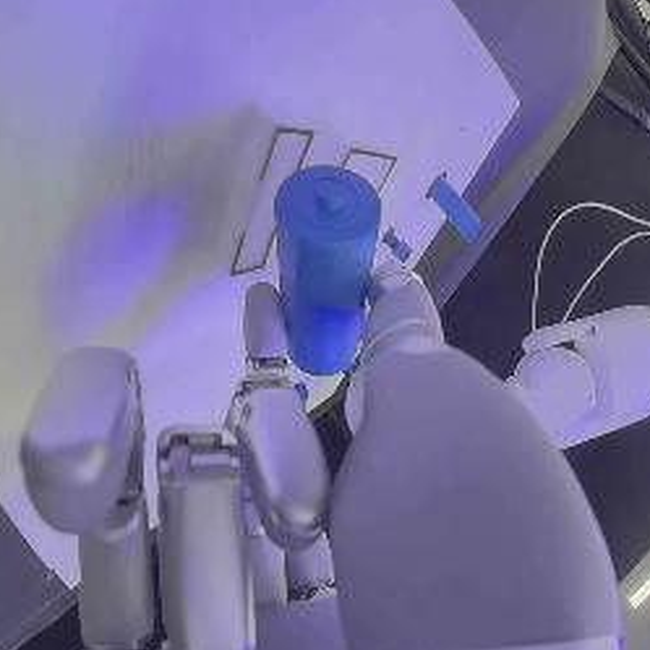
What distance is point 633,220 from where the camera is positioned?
53.0cm

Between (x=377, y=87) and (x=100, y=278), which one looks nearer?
(x=100, y=278)

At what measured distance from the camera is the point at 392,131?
18.0 cm

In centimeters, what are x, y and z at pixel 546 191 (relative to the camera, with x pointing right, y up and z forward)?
(44.9, 23.3, 62.8)

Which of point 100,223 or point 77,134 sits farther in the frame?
point 100,223

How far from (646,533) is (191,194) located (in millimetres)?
1433

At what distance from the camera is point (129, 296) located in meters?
0.124

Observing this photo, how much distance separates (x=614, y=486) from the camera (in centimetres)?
84.1

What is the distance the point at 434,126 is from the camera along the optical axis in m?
0.208

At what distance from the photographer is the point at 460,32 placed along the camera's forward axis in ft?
0.530

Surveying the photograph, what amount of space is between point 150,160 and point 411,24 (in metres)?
0.117

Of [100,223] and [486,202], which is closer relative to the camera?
[100,223]

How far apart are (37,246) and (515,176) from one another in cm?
54.7

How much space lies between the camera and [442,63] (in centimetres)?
17.0

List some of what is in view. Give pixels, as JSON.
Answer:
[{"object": "blue peg", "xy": [327, 262]}]

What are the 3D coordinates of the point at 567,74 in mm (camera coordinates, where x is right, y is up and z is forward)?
(282, 252, 329)

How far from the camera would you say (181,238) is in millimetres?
128
